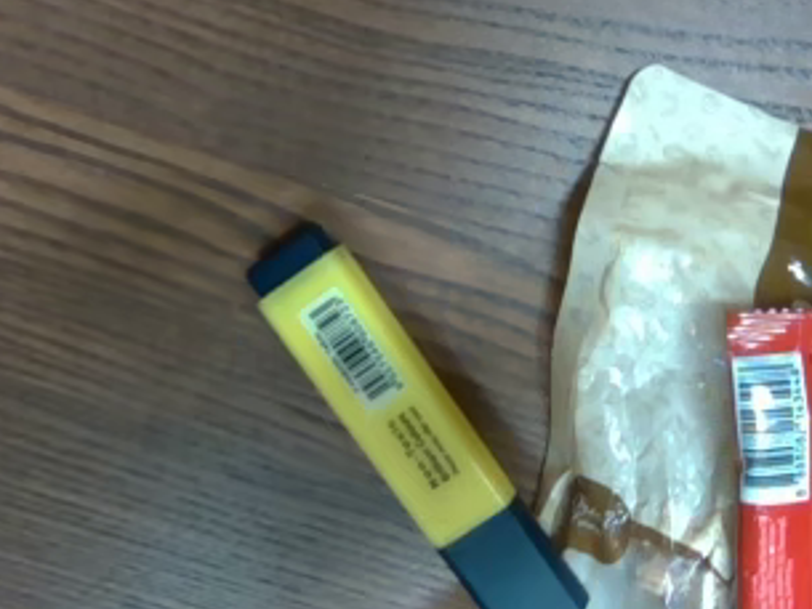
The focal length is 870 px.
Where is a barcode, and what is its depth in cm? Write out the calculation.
Pixel: (773, 408)
Edge pixels: (768, 355), (777, 500)
Apparent size = √((777 − 768)² + (500 − 355)²) = 145 px
True size ≈ 3.2 cm
Depth = focal length × true size / apparent size = 870 × 3.2 / 145 = 19.2 cm
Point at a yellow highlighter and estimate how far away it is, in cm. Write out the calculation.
Pixel: (323, 304)
Edge pixels: (376, 466), (456, 408)
Apparent size = √((456 − 376)² + (466 − 408)²) = 99 px
True size ≈ 2.4 cm
Depth = focal length × true size / apparent size = 870 × 2.4 / 99 = 21.1 cm
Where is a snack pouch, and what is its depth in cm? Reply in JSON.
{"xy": [744, 216], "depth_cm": 20.4}
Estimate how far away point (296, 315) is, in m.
0.21
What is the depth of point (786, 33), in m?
0.21
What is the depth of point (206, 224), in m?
0.22
